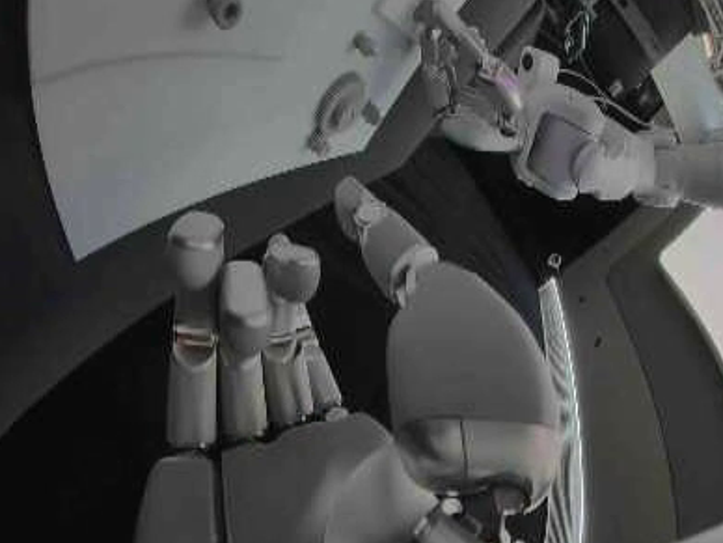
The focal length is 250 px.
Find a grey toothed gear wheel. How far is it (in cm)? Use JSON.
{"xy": [345, 99], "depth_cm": 20.7}
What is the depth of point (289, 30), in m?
0.12
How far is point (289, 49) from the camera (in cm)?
13.3
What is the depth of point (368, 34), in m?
0.17
